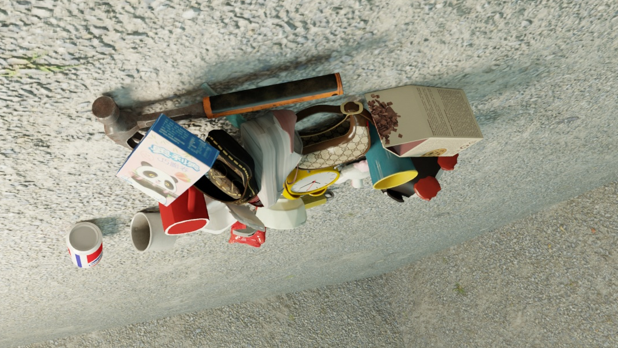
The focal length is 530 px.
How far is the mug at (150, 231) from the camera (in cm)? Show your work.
Edges: (131, 236), (176, 237)
Physical span ≈ 9.6 cm
Apparent span = √((176 − 131)² + (237 − 236)²) = 45 px
Distance = focal length × physical span / apparent span = 530 × 9.6 / 45 = 113.1 cm
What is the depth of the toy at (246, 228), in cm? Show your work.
Edges: (246, 205), (246, 244)
Physical span ≈ 9.7 cm
Apparent span = 244 − 205 = 39 px
Distance = focal length × physical span / apparent span = 530 × 9.7 / 39 = 131.8 cm
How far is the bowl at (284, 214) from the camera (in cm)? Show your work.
Edges: (255, 213), (306, 213)
Physical span ≈ 11.4 cm
Apparent span = 306 − 255 = 51 px
Distance = focal length × physical span / apparent span = 530 × 11.4 / 51 = 118.5 cm
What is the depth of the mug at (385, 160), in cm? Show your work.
Edges: (374, 126), (374, 188)
Physical span ≈ 10.8 cm
Apparent span = 188 − 126 = 62 px
Distance = focal length × physical span / apparent span = 530 × 10.8 / 62 = 92.3 cm
